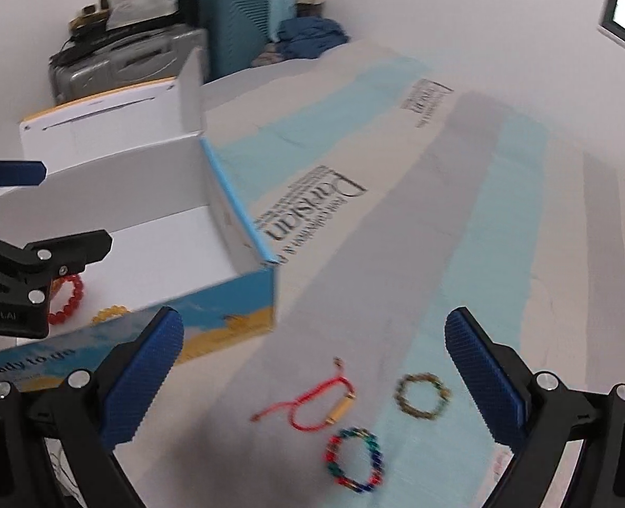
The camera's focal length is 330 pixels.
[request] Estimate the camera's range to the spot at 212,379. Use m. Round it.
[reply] 0.30 m
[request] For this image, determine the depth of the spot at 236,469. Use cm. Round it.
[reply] 25 cm
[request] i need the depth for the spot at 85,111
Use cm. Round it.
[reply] 44 cm
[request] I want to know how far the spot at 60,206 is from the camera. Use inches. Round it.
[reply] 13 in
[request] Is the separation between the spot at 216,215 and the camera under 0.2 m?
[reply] no
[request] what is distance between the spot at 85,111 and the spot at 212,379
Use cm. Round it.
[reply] 52 cm
